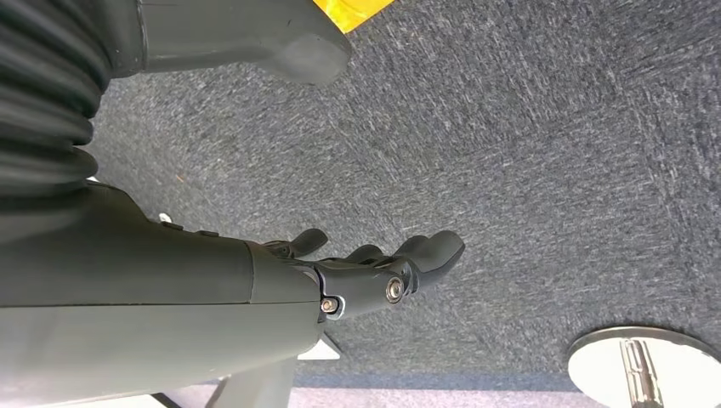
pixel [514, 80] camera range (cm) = 35
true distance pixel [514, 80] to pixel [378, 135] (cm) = 15
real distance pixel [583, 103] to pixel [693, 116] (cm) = 9
